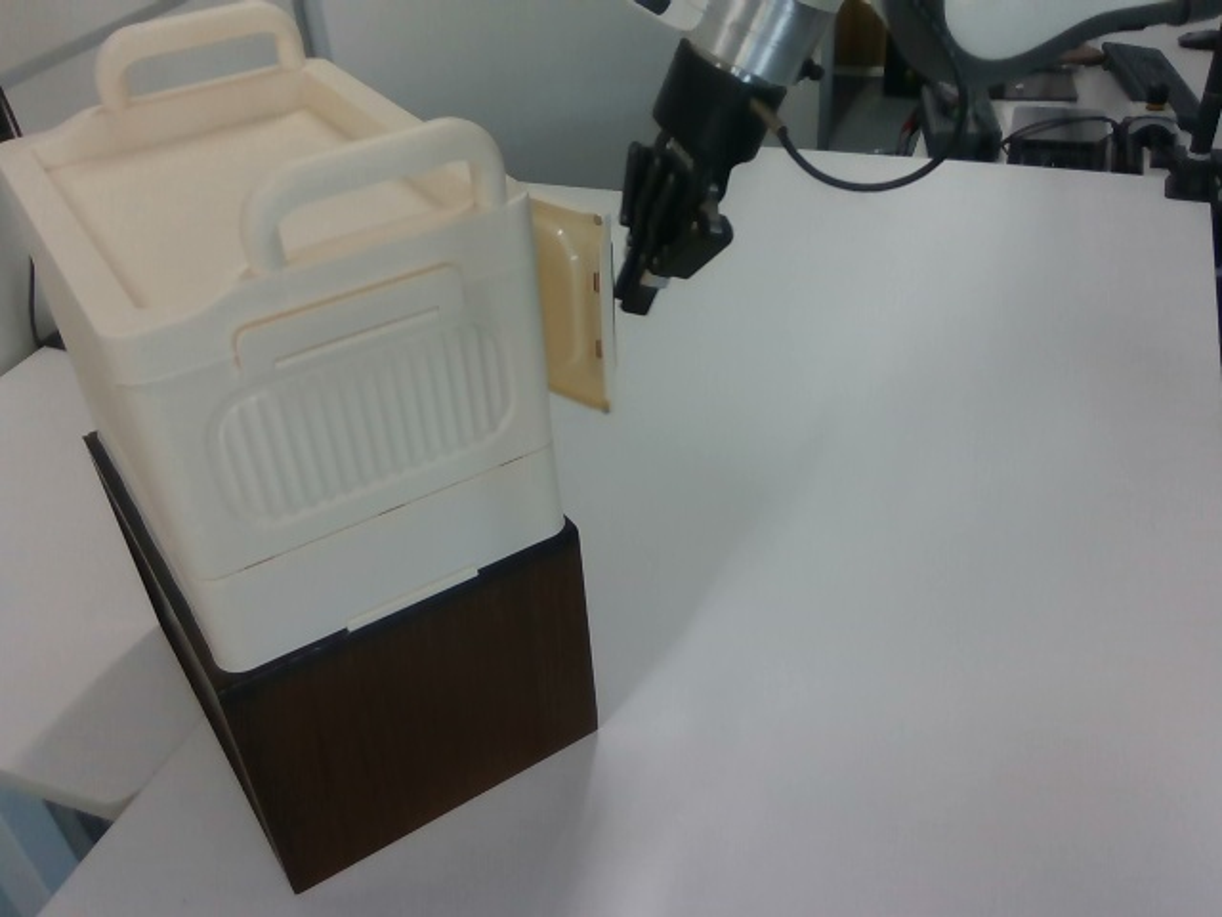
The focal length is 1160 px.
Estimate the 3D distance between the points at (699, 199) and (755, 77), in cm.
8.1
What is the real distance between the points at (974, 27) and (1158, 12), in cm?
10.7
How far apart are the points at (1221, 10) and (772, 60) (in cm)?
24.3
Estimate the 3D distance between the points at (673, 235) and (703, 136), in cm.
7.7
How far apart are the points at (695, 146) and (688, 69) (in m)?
0.05
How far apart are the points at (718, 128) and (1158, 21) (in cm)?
25.0
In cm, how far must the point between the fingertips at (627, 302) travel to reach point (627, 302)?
1.7
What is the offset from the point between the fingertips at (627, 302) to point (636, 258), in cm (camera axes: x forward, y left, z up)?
-1.1, -0.7, 2.9
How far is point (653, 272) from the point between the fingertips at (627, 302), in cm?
4.4
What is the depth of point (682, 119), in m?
0.73
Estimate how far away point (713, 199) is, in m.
0.75
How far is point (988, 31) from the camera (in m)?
0.60
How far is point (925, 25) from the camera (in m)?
0.61
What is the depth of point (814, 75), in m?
0.72
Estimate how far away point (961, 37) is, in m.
0.61
